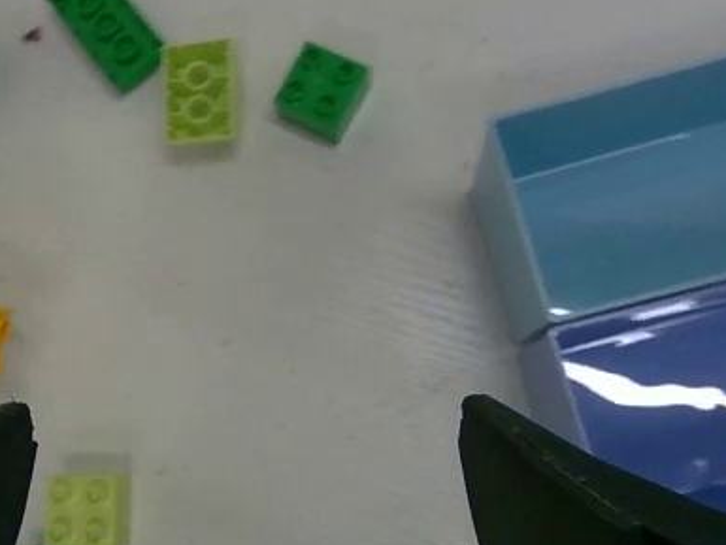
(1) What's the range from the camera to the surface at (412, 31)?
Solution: Estimated at 35.0 centimeters.
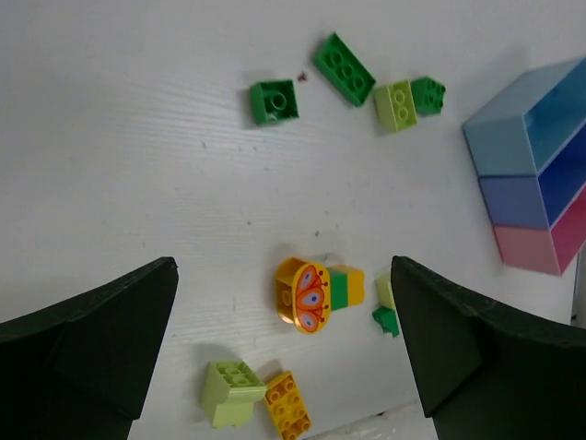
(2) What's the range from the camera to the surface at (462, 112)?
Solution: Estimated at 43.8 centimeters.
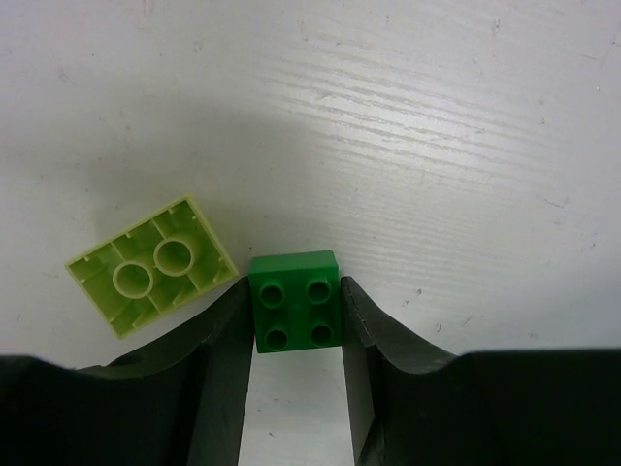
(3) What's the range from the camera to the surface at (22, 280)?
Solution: Estimated at 14.5 centimeters.
